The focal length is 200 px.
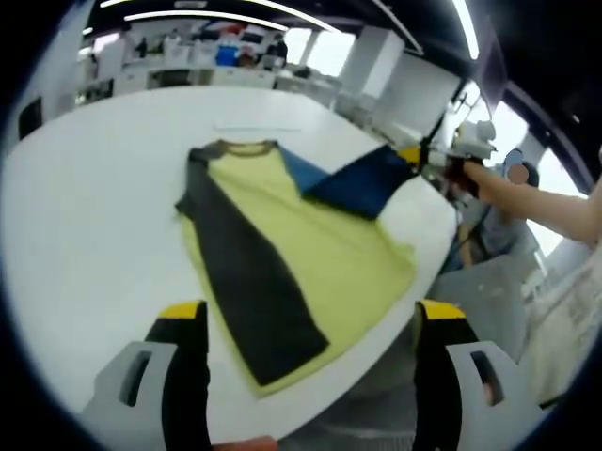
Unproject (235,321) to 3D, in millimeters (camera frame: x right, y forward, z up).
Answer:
(-74, 172, -102)

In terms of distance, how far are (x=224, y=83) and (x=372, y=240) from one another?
236.6 centimetres

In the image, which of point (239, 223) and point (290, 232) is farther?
point (290, 232)

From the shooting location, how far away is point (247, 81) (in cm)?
186.9

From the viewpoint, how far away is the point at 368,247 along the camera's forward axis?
0.323 meters

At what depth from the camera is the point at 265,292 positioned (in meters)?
0.207

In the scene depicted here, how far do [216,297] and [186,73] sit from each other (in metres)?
3.346

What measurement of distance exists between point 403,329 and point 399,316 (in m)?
0.022

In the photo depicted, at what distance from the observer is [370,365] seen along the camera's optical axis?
7.15 inches

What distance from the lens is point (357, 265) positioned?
28.9cm

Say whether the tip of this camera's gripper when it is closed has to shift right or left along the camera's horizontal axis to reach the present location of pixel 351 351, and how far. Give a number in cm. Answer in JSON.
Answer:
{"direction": "right", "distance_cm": 5.1}

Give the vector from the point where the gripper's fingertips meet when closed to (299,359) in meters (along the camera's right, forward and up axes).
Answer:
(-0.007, 0.041, -0.090)

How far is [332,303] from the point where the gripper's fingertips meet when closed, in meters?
0.123

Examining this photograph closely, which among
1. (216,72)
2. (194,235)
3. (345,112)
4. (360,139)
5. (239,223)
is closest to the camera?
(194,235)

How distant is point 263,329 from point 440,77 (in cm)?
561.1

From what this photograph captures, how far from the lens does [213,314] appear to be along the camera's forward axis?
171 millimetres

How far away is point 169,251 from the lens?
0.198 m

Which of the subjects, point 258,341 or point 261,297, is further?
point 261,297

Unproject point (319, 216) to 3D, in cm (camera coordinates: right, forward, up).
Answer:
(1.7, 33.3, 0.5)

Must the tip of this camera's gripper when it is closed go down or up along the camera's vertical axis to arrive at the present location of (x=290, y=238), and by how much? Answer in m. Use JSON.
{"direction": "up", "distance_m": 0.024}

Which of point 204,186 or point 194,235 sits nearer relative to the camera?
point 194,235

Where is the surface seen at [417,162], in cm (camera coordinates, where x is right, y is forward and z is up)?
(19.1, 30.7, 10.2)

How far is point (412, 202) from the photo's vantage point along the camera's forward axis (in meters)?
0.530

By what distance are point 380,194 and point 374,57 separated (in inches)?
173.52

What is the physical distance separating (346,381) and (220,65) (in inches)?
105.05

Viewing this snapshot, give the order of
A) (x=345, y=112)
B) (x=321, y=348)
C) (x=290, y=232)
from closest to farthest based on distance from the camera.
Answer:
1. (x=321, y=348)
2. (x=290, y=232)
3. (x=345, y=112)

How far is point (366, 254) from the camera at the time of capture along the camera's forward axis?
311 mm
